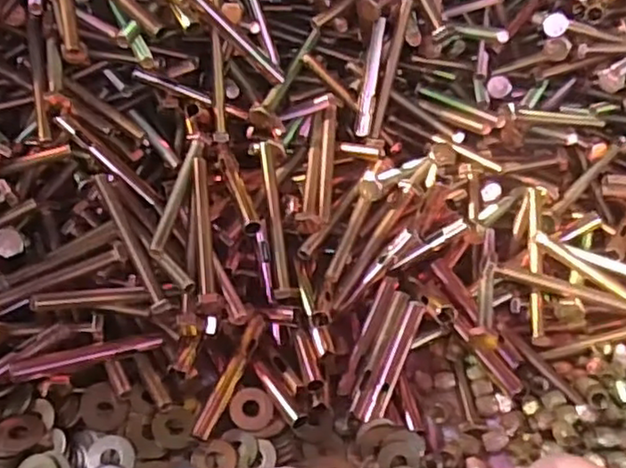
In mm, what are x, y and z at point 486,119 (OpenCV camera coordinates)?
(121, -79, 468)

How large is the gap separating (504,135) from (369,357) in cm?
21.5

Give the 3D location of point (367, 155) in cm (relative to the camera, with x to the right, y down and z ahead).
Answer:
(3.9, -5.5, 47.2)

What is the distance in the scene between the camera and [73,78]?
1.530 feet

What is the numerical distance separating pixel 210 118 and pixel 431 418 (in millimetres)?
249

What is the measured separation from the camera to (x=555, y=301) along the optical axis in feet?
1.410

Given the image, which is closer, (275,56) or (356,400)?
(356,400)

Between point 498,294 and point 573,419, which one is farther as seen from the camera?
point 498,294

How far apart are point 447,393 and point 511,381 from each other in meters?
0.040

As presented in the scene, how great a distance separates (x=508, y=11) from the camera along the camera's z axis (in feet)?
1.734

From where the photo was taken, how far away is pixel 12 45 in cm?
47.7

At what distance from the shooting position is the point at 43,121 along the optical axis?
0.434 m

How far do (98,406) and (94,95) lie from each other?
215mm

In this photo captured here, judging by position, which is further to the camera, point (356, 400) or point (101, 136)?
point (101, 136)

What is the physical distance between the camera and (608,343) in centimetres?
41.8

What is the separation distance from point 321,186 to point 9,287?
20.2 centimetres

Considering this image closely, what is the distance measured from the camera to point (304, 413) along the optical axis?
1.253 feet

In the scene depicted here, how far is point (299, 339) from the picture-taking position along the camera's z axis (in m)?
0.405

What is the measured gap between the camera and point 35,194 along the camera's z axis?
440mm

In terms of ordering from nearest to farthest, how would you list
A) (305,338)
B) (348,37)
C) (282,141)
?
(305,338) → (282,141) → (348,37)

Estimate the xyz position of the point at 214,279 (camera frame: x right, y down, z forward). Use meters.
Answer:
(-0.057, 0.026, 0.389)

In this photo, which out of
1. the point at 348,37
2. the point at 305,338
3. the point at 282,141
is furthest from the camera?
the point at 348,37

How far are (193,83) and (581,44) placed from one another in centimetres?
28.3
